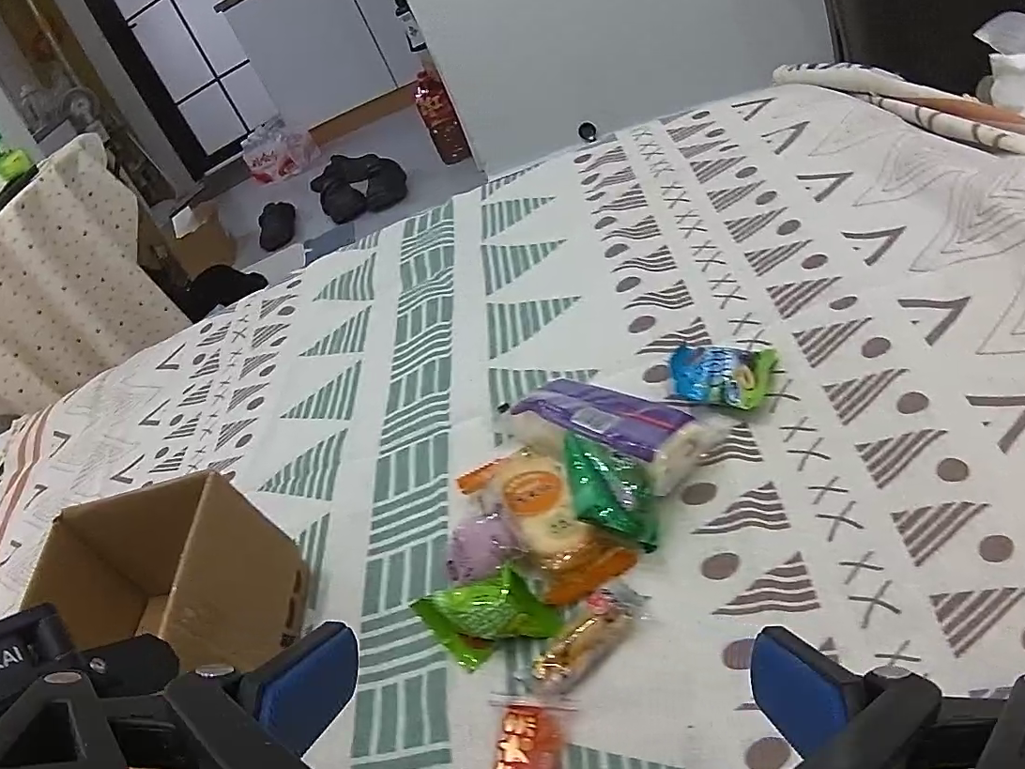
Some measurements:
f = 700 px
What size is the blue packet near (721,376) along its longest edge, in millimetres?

Around 59 mm, longest side.

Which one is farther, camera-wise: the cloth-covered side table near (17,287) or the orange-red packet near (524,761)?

the cloth-covered side table

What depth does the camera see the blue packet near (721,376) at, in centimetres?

Close to 35.8 cm.

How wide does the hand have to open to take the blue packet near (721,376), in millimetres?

I'd estimate 32 mm.

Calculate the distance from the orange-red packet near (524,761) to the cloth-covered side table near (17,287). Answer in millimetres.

Straight line: 980 mm.

